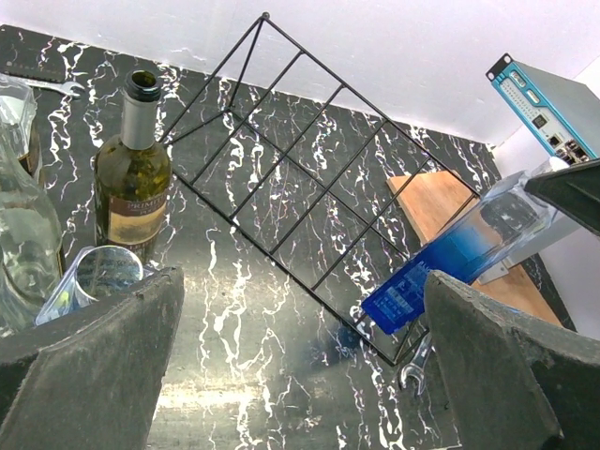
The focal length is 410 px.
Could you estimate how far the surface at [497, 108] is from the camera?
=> 99.4cm
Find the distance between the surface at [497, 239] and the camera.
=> 40.7cm
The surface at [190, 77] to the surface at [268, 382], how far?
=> 58.4cm
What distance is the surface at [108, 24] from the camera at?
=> 71.2cm
